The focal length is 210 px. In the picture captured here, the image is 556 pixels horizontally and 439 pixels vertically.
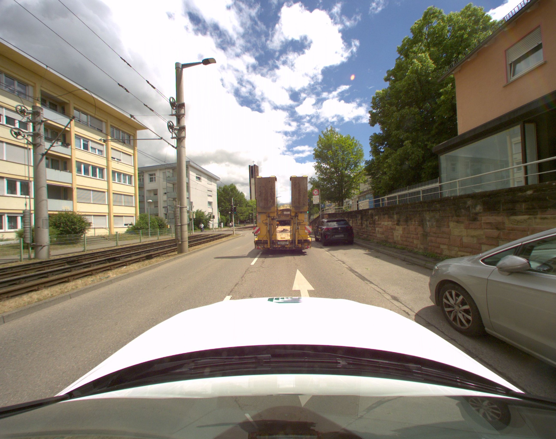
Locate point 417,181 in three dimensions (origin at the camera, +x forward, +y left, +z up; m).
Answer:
(13.26, -8.67, 2.32)

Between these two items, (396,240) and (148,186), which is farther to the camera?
(148,186)

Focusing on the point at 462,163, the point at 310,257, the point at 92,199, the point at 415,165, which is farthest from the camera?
the point at 92,199

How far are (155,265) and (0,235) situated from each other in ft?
59.0

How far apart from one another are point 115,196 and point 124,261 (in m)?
21.2

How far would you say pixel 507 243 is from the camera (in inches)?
87.0

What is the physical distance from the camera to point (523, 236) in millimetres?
2104

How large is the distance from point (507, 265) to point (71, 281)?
977cm

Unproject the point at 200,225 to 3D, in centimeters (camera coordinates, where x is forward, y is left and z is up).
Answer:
(3604, 1419, -130)

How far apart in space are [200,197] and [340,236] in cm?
4077

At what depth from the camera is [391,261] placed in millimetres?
6978

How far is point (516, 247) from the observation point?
7.01ft

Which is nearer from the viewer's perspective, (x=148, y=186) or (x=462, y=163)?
(x=462, y=163)

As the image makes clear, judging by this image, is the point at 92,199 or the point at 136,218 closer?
the point at 92,199

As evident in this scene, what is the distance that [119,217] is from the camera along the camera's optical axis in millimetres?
25051

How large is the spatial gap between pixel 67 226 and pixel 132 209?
1228cm

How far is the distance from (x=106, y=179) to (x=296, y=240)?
2564 centimetres

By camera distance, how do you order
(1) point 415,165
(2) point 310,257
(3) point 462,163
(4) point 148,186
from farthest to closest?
(4) point 148,186 → (1) point 415,165 → (3) point 462,163 → (2) point 310,257

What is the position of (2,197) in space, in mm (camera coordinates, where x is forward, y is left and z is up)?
(15243, 20506, 1466)

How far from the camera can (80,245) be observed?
52.0 feet

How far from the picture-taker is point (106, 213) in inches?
918

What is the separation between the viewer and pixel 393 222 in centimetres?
921

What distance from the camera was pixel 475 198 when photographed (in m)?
5.20
